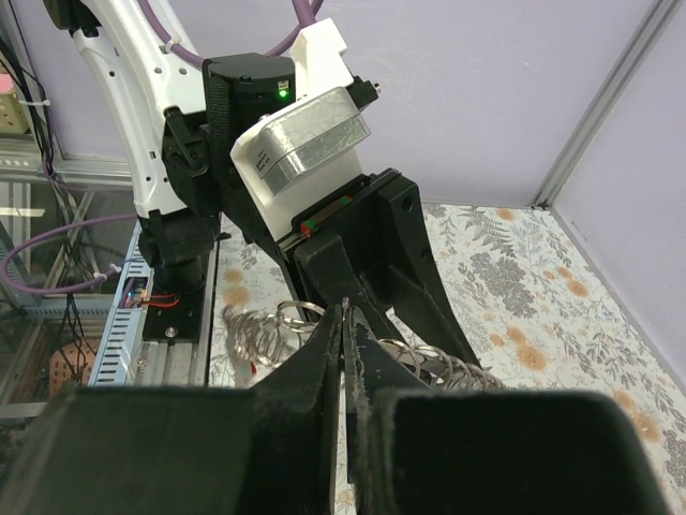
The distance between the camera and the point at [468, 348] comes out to 23 centimeters.
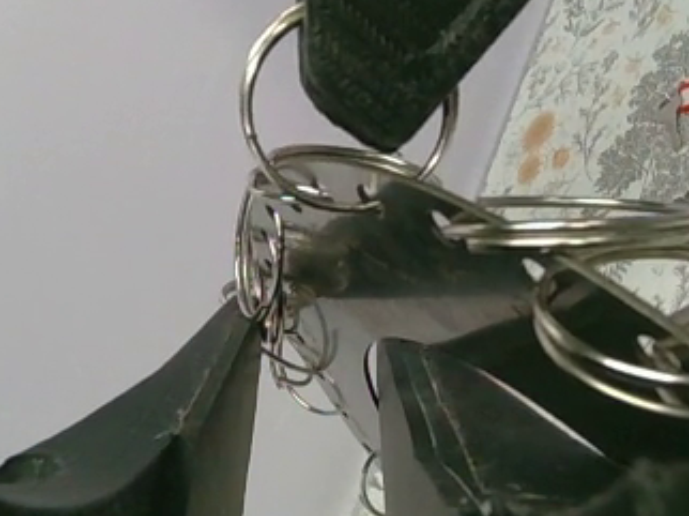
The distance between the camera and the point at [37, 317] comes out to 63 centimeters.
